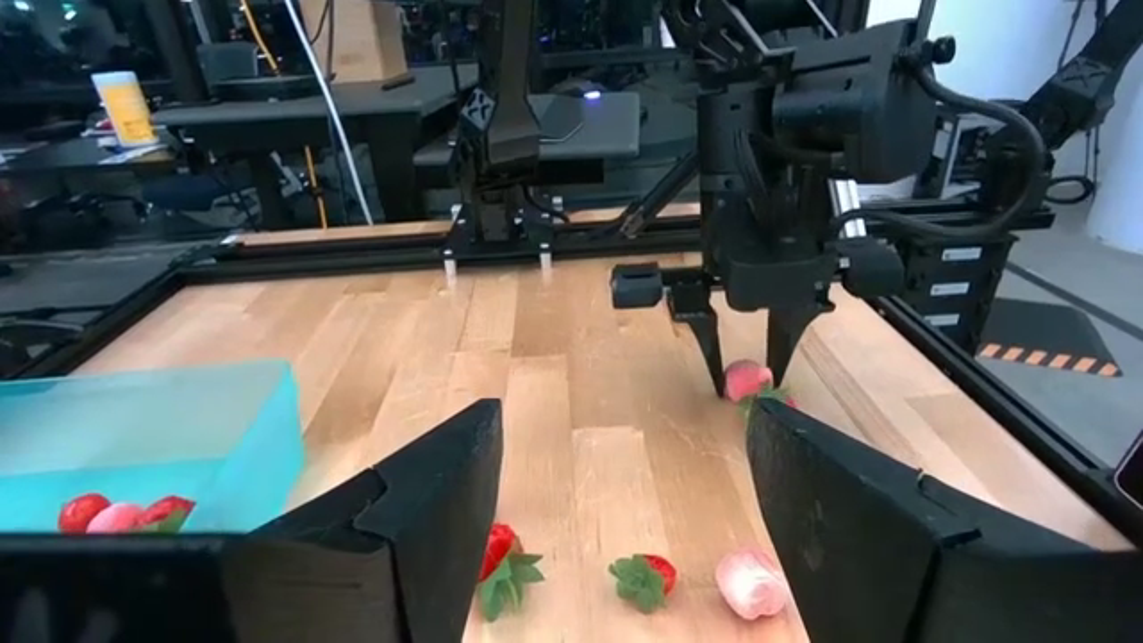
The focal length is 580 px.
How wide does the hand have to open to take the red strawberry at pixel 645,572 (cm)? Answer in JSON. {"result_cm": 2.6}
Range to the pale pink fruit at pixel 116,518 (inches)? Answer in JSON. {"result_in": 11.9}
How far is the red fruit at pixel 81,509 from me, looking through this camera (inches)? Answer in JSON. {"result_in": 12.5}
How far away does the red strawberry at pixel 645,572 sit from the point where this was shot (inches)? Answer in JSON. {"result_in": 10.5}
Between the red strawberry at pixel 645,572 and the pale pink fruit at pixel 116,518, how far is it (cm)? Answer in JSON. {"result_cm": 27.8}
